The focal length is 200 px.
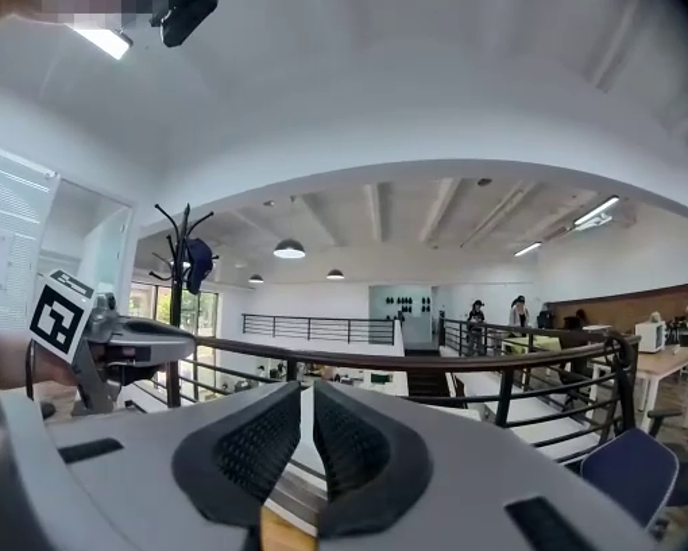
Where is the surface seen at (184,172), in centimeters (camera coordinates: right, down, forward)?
(-173.0, -118.8, 171.8)

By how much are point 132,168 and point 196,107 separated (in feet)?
3.46

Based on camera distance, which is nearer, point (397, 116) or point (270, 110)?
point (397, 116)

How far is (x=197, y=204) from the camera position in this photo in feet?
5.02

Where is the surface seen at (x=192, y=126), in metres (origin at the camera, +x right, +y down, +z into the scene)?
(-1.731, -1.834, 1.718)

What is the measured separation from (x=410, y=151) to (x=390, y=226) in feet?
14.62

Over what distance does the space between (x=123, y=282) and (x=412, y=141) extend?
3.10 meters

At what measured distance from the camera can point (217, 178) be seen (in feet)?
5.02

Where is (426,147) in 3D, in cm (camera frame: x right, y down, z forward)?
(54.1, -79.5, 116.0)

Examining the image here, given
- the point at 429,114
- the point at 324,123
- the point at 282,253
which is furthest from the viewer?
the point at 282,253

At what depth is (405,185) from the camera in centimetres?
388.5

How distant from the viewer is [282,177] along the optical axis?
4.408 feet

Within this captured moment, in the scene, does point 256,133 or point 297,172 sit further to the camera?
point 256,133

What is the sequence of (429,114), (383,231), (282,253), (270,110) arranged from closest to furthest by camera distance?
1. (429,114)
2. (270,110)
3. (282,253)
4. (383,231)

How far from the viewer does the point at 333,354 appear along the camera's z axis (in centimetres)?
116.2

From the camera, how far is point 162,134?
1650 millimetres

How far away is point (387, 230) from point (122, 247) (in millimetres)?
5705

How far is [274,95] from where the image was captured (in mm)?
1607

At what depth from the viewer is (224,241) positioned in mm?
5526

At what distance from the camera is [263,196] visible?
1.48 metres

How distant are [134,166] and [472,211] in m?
6.05

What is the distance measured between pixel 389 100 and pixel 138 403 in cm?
364.2

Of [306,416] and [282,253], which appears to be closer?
[306,416]
